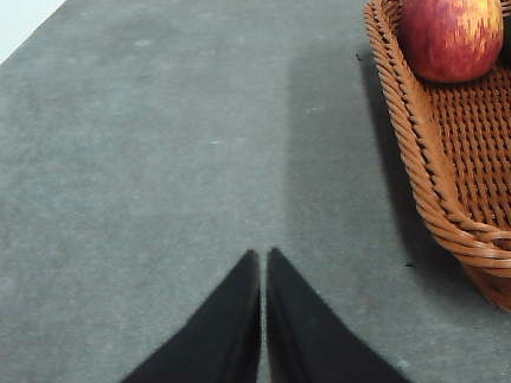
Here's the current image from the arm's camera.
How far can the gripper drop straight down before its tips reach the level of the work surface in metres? 0.115 meters
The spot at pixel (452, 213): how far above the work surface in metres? 0.061 meters
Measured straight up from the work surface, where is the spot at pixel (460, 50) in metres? 0.048 meters
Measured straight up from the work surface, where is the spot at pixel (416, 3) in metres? 0.071 meters
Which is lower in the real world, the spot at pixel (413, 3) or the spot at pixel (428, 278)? the spot at pixel (428, 278)
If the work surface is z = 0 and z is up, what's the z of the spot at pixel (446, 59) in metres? 0.042 meters
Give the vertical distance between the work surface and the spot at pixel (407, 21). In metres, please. 0.059 meters
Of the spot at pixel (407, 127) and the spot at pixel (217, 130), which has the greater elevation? the spot at pixel (407, 127)
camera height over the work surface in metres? 0.207 meters
